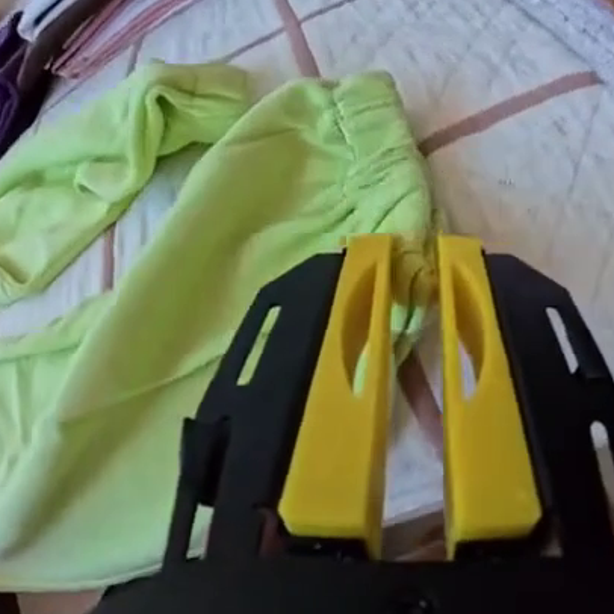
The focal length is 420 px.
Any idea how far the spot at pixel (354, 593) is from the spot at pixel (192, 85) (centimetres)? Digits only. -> 25.9
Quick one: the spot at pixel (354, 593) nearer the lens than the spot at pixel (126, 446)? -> yep
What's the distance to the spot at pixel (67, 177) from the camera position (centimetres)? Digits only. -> 34.9
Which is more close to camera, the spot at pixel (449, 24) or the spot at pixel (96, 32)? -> spot at pixel (449, 24)
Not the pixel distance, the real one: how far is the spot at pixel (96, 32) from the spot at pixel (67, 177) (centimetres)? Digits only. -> 26.0
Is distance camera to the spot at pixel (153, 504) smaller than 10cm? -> nope
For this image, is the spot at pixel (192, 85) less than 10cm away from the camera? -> nope
